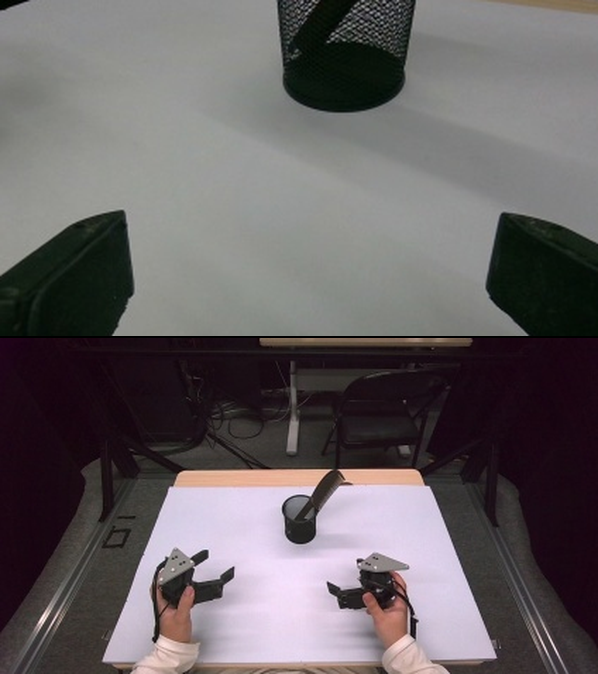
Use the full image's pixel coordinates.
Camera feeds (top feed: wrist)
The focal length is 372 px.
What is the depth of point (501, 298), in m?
0.086
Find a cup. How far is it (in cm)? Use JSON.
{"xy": [345, 48], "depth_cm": 20.4}
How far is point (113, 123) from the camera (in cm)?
25.0
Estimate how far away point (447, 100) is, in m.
0.232
